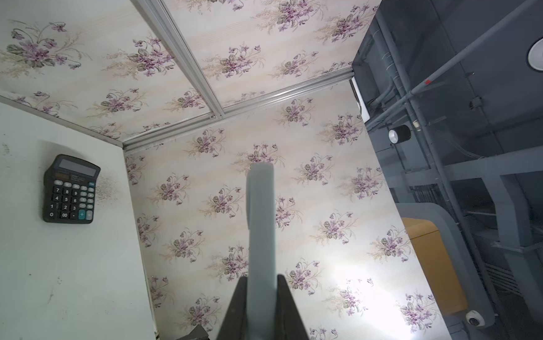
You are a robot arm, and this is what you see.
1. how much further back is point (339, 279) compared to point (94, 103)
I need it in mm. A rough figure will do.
221 mm
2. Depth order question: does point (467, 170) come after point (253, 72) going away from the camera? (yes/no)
yes
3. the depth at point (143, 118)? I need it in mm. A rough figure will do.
718 mm
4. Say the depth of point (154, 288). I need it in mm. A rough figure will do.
772 mm
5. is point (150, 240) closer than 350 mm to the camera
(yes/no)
no
